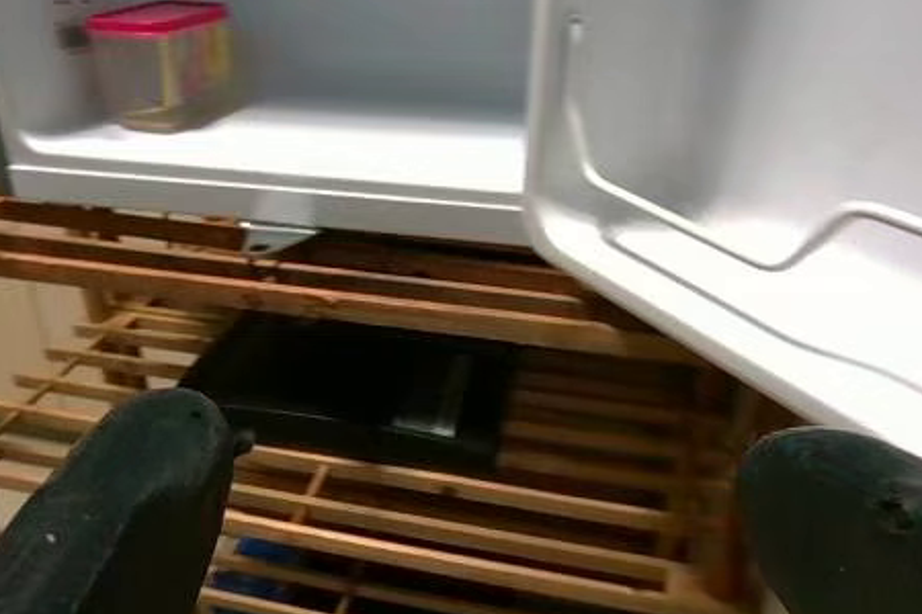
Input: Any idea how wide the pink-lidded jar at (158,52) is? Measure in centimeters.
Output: 8.9 cm, roughly.
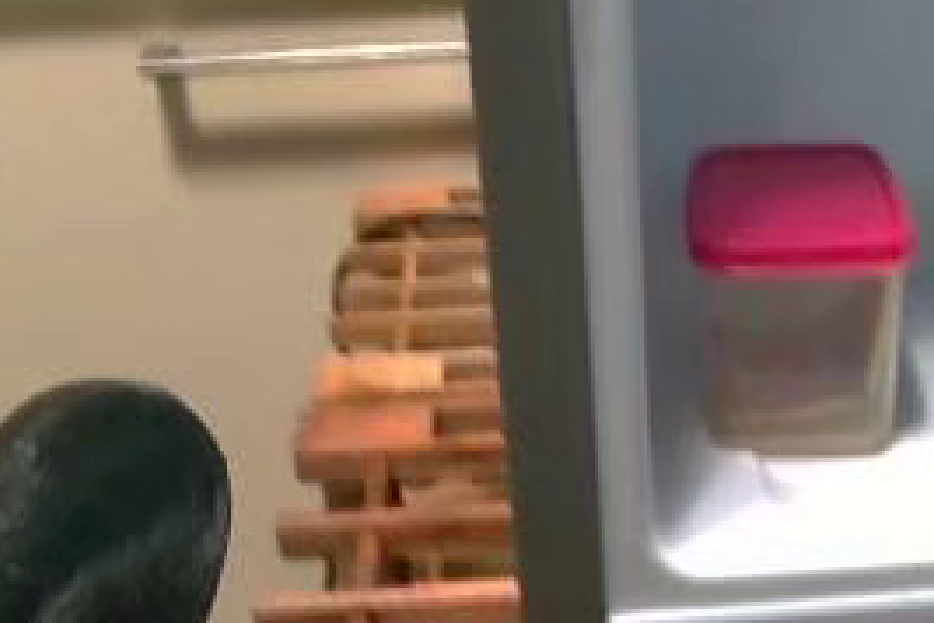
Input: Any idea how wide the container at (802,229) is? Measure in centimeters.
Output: 5.3 cm, roughly.
